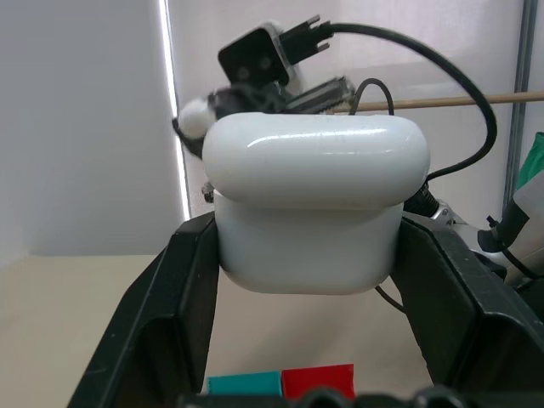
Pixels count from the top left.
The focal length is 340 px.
1. Find the distance between the point at (x=340, y=191) and the camera. Report lengths in inches. Format: JSON
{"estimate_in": 2.9}
2. How far from the camera would you say the point at (x=283, y=191) is? Report lengths in inches. Format: JSON
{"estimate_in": 3.0}
3. Please tell me the depth of the point at (x=189, y=250) as seen from the camera. Report lengths in inches. Format: JSON
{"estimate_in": 3.0}
4. Okay, the point at (x=452, y=16) versus the point at (x=297, y=212): which one's closer to the camera? Format: JSON
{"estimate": "point at (x=297, y=212)"}
5. Guess how far the point at (x=321, y=212) is from the lens. Report lengths in inches. Format: JSON
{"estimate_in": 3.3}
